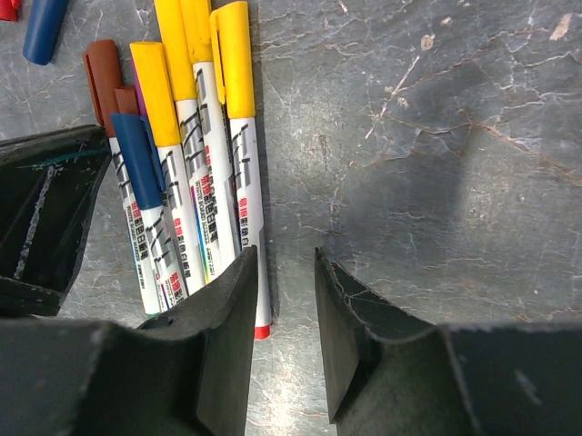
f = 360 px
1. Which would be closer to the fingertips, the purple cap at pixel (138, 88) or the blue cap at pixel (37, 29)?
the purple cap
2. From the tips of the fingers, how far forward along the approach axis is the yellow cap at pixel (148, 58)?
about 5.7 cm
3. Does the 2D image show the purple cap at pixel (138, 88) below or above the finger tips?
above
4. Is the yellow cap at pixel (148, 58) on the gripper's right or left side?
left
